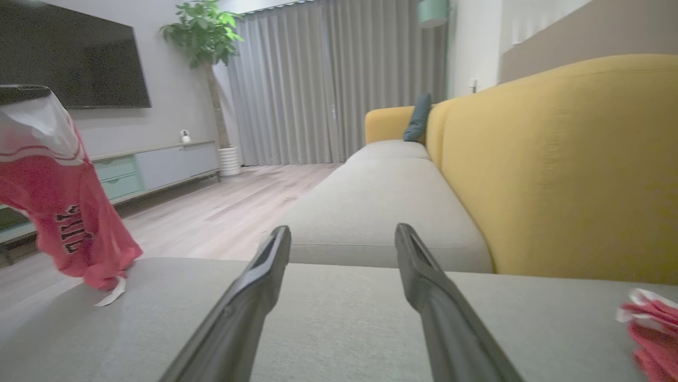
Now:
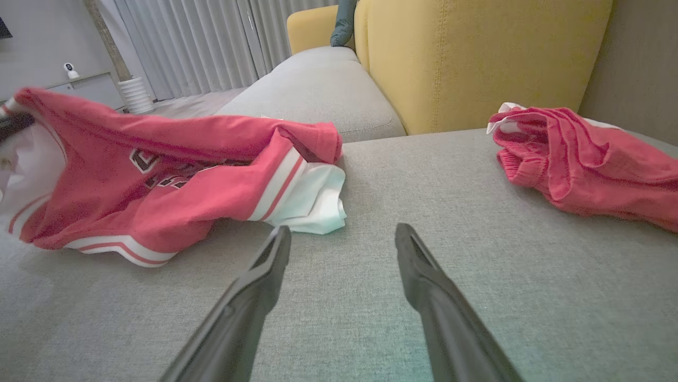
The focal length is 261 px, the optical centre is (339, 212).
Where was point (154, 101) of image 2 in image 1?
[242, 165]
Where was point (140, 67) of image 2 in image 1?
[238, 138]
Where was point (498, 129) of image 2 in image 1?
[634, 321]
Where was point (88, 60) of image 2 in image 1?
[200, 130]
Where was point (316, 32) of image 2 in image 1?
[390, 126]
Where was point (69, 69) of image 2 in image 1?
[184, 134]
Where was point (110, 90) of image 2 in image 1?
[211, 155]
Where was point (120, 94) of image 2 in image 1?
[217, 158]
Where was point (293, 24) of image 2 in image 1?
[370, 119]
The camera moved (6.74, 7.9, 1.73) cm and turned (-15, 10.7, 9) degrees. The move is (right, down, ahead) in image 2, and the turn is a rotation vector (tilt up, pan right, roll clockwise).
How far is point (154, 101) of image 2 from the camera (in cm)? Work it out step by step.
Match in image 1: (242, 165)
Lens distortion: small
Without the rotation = (242, 165) rotated by (15, -10.7, -9) degrees = (156, 104)
Shift in y = 104 - 101 = 3 px, too small to triangulate
Depth: about 351.2 cm
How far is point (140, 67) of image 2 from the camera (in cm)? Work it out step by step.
Match in image 1: (238, 138)
Lens distortion: too large to triangulate
Depth: about 322.7 cm
